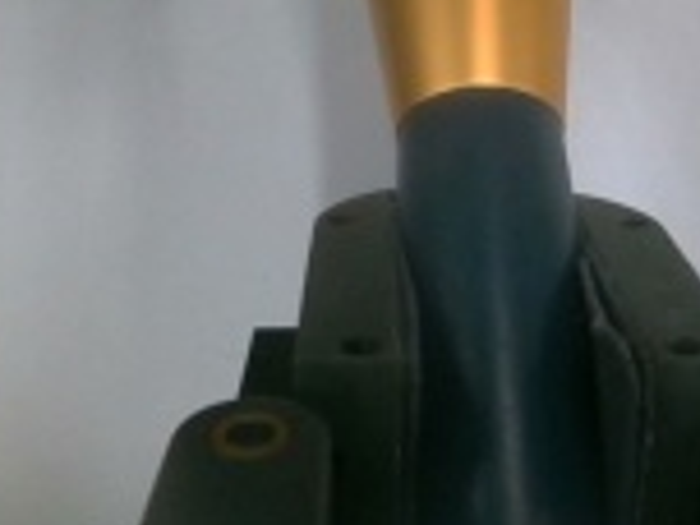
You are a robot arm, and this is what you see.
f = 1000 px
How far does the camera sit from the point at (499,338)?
8 cm

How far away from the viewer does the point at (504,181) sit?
8 cm

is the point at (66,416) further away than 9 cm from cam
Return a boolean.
true

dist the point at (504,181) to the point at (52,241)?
13 cm

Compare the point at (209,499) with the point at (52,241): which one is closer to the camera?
the point at (209,499)

